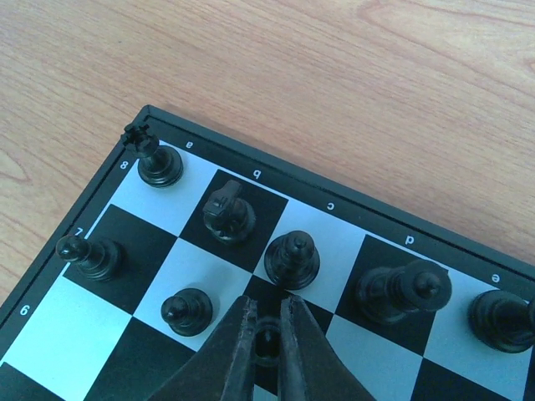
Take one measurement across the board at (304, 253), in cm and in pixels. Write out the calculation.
Actual size ≈ 17.2 cm
Opposite edges: (40, 253), (499, 253)
Size in pixels = 499 − 40 = 459 px
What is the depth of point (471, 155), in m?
0.15
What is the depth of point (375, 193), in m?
0.14
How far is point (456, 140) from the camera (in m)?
0.15
